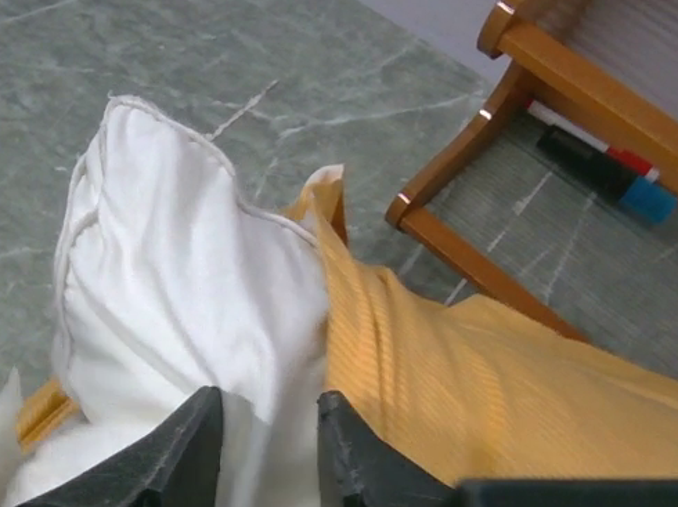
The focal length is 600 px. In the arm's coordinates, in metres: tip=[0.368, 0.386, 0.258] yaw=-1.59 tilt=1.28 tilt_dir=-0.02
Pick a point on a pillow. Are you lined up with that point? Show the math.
Pillow: pixel (181, 247)
Spot straight below the gripper: (272, 414)
Offset right in the image ≈ -0.029 m
Offset up in the image ≈ 0.052 m
Image right, in the arm's axes = (cos(yaw), sin(yaw)) = (cos(-1.59), sin(-1.59)) = (-0.019, -1.000)
Image up, in the arm's axes = (-sin(yaw), cos(yaw)) = (1.000, -0.019)
Move = offset right × image right + offset up × image up = -0.029 × (-0.019, -1.000) + 0.052 × (1.000, -0.019) = (0.053, 0.028) m
New position = tip + move = (0.368, 0.386) + (0.053, 0.028) = (0.421, 0.414) m
Length of the move = √(0.053² + 0.028²) = 0.060 m
Lined up (within 0.02 m)? 0.060 ≥ 0.02, so no
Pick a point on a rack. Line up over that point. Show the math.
Rack: pixel (666, 144)
Spot straight below the gripper: (272, 414)
Offset right in the image ≈ 0.187 m
Offset up in the image ≈ 0.157 m
Image right, in the arm's axes = (cos(yaw), sin(yaw)) = (cos(-1.59), sin(-1.59)) = (-0.019, -1.000)
Image up, in the arm's axes = (-sin(yaw), cos(yaw)) = (1.000, -0.019)
Move = offset right × image right + offset up × image up = 0.187 × (-0.019, -1.000) + 0.157 × (1.000, -0.019) = (0.153, -0.190) m
New position = tip + move = (0.368, 0.386) + (0.153, -0.190) = (0.521, 0.196) m
Length of the move = √(0.153² + (-0.190)²) = 0.244 m
Lined up to begin with (within 0.02 m)? 0.244 ≥ 0.02, so no
